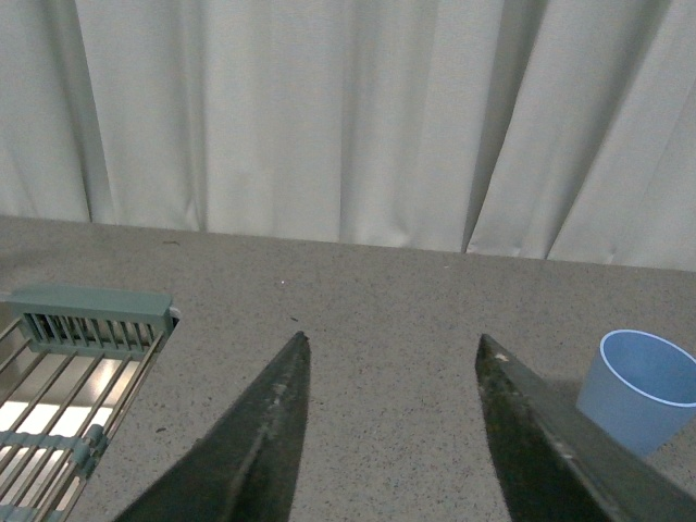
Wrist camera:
In the end effector's frame, what displacement reaches the blue cup? Round it.
Answer: About 21 centimetres to the right, 17 centimetres down and 15 centimetres forward.
